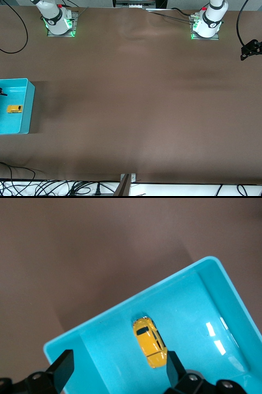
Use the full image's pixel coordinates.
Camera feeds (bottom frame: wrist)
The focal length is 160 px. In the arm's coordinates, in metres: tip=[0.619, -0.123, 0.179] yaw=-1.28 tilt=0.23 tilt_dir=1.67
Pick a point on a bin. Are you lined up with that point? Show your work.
Bin: at (196, 308)
Spot straight below the gripper: (143, 320)
Error right in the picture ≈ 0.103 m
Error up in the picture ≈ 0.024 m
Picture right, in the arm's axes = (cos(yaw), sin(yaw)) = (cos(-1.28), sin(-1.28)) = (0.287, -0.958)
Picture up, in the arm's axes = (-sin(yaw), cos(yaw)) = (0.958, 0.287)
Move = error right × picture right + error up × picture up = 0.103 × (0.287, -0.958) + 0.024 × (0.958, 0.287) = (0.053, -0.092) m
Target = tip + move = (0.619, -0.123) + (0.053, -0.092) = (0.672, -0.215) m
Length of the move = √(0.053² + (-0.092)²) = 0.106 m
Lined up (within 0.02 m)? 0.106 ≥ 0.02, so no
